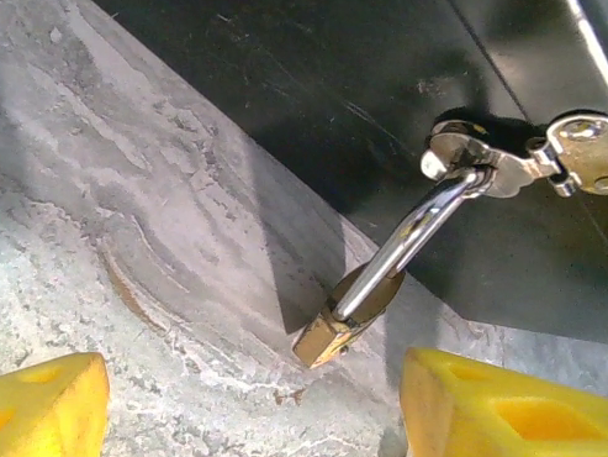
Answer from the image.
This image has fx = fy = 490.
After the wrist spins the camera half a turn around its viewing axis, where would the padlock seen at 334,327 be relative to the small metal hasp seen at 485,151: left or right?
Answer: Right.
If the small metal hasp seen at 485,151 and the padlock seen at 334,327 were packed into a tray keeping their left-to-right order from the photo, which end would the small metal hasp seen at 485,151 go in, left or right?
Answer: Right.
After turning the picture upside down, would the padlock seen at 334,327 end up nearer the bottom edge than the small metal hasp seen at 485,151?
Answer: No.
